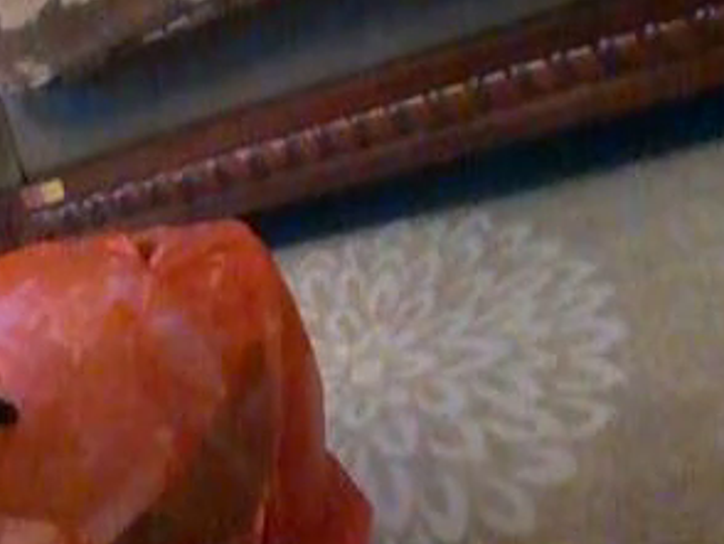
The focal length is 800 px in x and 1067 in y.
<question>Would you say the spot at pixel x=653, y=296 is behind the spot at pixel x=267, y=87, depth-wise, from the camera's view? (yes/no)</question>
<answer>No.</answer>
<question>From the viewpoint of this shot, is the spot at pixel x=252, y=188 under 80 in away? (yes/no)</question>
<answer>Yes.</answer>
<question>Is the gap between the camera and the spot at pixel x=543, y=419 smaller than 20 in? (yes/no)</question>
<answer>No.</answer>
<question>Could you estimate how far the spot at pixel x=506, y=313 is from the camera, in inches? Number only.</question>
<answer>30.1</answer>
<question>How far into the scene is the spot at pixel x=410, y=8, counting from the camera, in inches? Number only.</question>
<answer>31.1</answer>
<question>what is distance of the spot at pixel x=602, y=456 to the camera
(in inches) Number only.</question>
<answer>23.8</answer>
